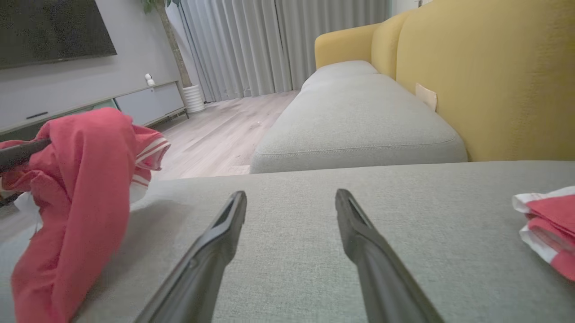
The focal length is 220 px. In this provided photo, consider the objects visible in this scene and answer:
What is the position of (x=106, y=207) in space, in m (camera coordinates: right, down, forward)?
(-0.190, 0.029, 0.227)

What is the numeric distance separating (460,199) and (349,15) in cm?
351.7

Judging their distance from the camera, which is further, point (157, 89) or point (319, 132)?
point (157, 89)

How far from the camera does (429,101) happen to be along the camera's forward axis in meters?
0.770

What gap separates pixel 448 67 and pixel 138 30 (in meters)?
3.363

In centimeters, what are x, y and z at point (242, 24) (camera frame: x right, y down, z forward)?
(-66.8, -229.1, 320.3)

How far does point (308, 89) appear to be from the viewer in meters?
1.198

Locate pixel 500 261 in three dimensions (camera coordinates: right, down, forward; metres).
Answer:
(0.182, 0.070, 0.182)

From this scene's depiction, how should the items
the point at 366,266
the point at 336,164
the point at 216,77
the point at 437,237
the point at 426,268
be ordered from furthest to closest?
the point at 216,77
the point at 336,164
the point at 437,237
the point at 426,268
the point at 366,266

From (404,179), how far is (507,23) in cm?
38.8

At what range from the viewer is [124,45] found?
2.429m

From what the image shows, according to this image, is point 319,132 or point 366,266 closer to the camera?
point 366,266

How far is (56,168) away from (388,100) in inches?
32.49

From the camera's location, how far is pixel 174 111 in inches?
105.94

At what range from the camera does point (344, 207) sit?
9.4 centimetres

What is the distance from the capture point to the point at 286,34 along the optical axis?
316.5 cm

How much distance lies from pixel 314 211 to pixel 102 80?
9.620ft

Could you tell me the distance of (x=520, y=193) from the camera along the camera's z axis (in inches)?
9.96

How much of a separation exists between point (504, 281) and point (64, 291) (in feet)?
1.256

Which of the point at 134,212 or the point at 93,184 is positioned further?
the point at 134,212

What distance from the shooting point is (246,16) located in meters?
3.140

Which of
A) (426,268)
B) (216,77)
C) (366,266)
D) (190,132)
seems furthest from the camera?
(216,77)

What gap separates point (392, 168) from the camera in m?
0.363
